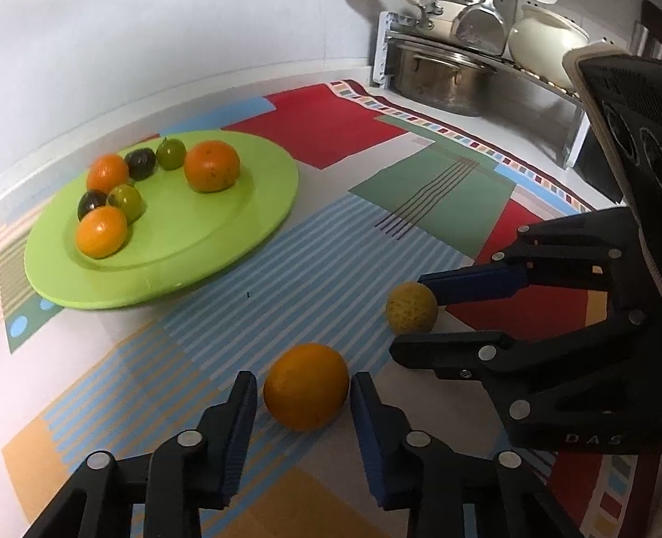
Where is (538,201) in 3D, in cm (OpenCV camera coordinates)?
(23.0, -8.0, 28.8)

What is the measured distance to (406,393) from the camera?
0.13 meters

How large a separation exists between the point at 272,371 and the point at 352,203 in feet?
0.50

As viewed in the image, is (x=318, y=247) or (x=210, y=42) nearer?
(x=318, y=247)

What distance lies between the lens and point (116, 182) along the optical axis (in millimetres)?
197

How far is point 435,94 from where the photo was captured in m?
0.47

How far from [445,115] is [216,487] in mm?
562

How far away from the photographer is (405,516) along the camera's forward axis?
91 millimetres

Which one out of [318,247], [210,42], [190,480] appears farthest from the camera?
[210,42]

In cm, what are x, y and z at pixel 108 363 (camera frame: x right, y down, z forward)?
(-11.0, 4.5, 12.2)

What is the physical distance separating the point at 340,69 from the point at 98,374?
0.56m

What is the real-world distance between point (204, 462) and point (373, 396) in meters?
0.06

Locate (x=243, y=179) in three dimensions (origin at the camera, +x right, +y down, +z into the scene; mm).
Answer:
(-67, -71, 230)

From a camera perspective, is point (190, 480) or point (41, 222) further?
point (41, 222)

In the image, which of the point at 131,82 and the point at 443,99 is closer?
the point at 131,82

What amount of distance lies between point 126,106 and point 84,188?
115mm

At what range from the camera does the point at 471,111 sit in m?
0.49

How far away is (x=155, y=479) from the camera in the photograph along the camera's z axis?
54 millimetres

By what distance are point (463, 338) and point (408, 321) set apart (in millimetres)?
30

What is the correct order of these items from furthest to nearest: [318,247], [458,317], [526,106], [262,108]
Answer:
[526,106] > [262,108] > [318,247] > [458,317]

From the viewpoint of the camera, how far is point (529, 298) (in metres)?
0.18

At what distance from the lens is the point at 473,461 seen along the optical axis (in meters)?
0.07

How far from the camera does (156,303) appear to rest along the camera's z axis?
0.15m
